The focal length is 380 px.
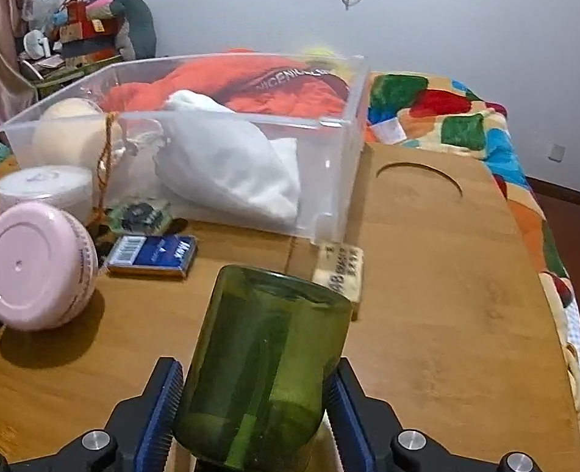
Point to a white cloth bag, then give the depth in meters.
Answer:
(230,170), 0.202 meters

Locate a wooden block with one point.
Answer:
(342, 272)

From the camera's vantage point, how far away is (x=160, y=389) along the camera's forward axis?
0.293ft

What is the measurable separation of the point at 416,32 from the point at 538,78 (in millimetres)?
653

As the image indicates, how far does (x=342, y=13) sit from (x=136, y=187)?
5.607 ft

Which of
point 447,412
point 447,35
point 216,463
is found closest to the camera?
point 216,463

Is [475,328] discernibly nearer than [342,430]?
No

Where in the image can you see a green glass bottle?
(263, 358)

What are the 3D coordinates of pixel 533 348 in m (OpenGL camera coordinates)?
(0.129, -0.054, -0.160)

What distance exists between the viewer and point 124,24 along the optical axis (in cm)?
162.1

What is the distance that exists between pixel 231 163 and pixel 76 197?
93mm

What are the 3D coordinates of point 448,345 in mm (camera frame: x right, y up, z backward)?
(77, -50, -164)

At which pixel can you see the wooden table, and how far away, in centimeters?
(438, 335), 16.9 centimeters

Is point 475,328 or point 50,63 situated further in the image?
point 50,63

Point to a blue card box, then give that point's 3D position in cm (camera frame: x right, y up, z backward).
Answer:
(152,254), at (-7.5, -0.9, -19.7)

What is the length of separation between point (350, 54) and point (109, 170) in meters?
1.719

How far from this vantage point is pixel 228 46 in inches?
68.70

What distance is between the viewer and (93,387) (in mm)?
140

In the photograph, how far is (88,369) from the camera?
5.78 inches

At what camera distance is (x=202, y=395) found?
89 millimetres

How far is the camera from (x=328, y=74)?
0.968 ft

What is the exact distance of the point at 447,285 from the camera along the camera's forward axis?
195 mm
